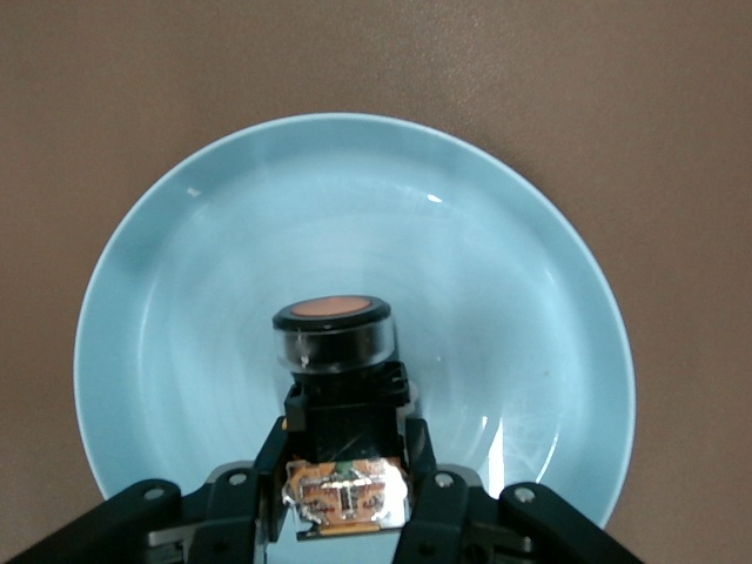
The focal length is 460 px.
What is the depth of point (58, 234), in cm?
17.4
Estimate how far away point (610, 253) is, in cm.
15.1
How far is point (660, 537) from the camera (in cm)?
16.3
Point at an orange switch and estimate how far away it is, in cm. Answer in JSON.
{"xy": [337, 354], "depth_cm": 12.6}
